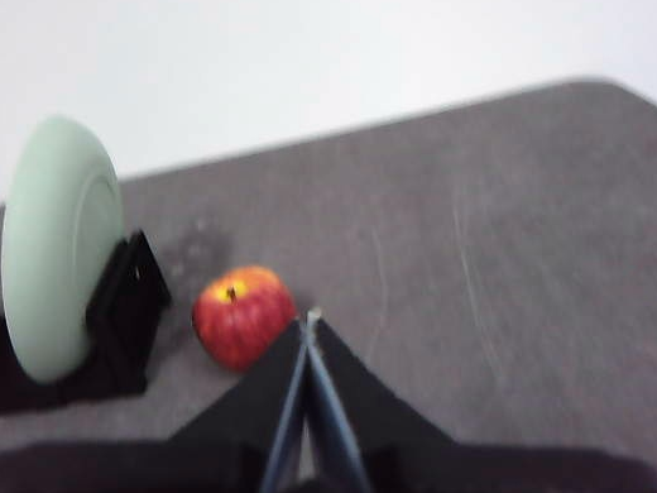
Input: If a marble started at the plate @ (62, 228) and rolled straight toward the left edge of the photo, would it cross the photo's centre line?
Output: no
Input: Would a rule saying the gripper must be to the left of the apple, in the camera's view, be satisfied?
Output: no
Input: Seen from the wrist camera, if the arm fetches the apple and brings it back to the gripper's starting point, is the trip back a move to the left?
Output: no
